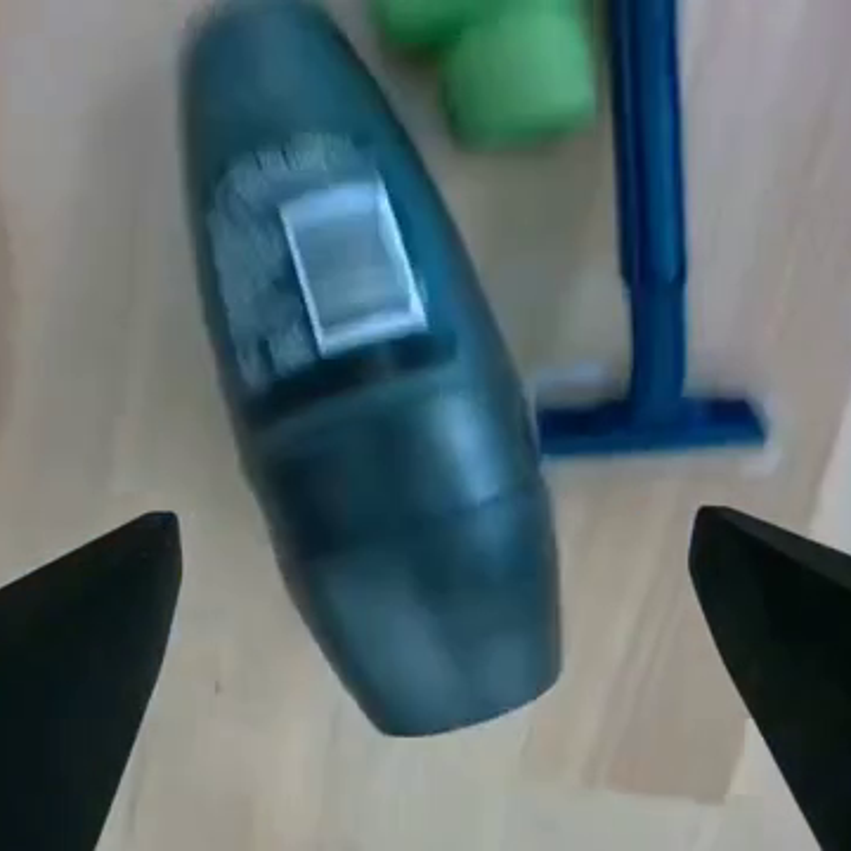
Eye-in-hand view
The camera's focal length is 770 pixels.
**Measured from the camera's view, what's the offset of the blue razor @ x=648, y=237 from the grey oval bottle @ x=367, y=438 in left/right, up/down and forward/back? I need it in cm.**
4.7 centimeters to the right; 3.3 centimeters up; 2.9 centimeters forward

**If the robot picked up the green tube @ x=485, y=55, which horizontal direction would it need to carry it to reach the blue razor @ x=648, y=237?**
right

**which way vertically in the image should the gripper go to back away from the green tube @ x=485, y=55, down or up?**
down

